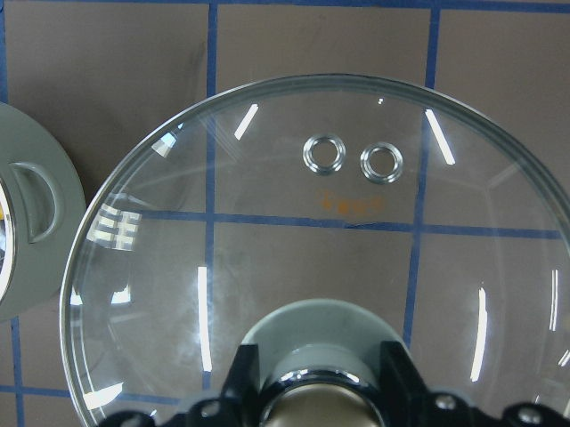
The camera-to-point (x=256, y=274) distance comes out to 432 mm.
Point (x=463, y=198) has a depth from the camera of 417 mm.
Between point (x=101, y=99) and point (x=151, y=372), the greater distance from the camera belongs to point (x=101, y=99).
